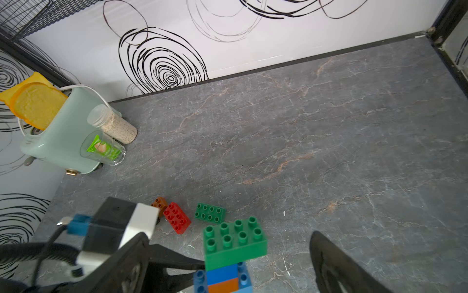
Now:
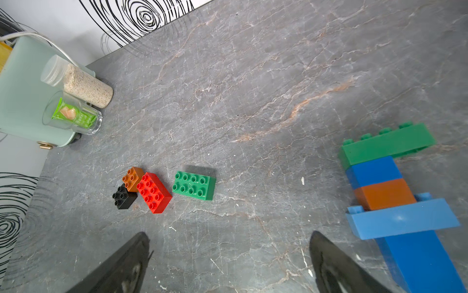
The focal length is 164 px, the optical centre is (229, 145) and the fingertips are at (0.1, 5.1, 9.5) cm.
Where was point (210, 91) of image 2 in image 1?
[222, 145]
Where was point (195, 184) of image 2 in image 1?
[213, 213]
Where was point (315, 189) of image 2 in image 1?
[291, 219]
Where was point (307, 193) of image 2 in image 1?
[287, 222]
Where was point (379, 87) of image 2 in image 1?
[326, 159]
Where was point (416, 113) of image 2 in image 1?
[344, 177]
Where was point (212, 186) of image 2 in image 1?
[224, 214]
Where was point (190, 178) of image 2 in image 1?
[209, 208]
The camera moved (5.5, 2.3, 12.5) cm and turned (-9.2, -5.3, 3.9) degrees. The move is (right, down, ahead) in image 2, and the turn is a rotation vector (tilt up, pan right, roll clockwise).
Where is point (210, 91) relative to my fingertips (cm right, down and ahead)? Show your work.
Match in image 1: (222, 145)
Lens distortion: small, but non-square pixels can throw off triangulation
Depth: about 30.6 cm
Right of the camera: about -3.4 cm
Down from the camera: about -9.5 cm
From the fingertips = (right, down, depth) - fingertips = (-3.4, -9.5, 30.6) - (0.1, 5.1, 9.5) = (-3.5, -14.6, 21.1) cm
If I closed now, would that point be between the fingertips? no
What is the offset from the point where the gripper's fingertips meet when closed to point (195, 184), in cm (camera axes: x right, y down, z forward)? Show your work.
Match in image 1: (213, 213)
Lens distortion: small
Without the rotation = (213, 213) rotated by (9.2, 5.3, -3.9) degrees = (232, 184)
Parallax in x = 232 - 195 = 37 px
Pixels from centre = 232 - 229 = 3 px
Depth = (focal length * move right - pixels from centre * move ahead) / parallax = (164 * 5.5 - 3 * 12.5) / 37 = (902 - 37.5) / 37 = 864.5 / 37 = 23.4 cm
Right of the camera: about -4.7 cm
Down from the camera: about 5.1 cm
From the fingertips = (right, down, depth) - fingertips = (-4.7, 5.1, 23.4) - (0.1, 5.1, 9.5) = (-4.8, 0.0, 13.9) cm
If I closed now, would that point be between the fingertips? no
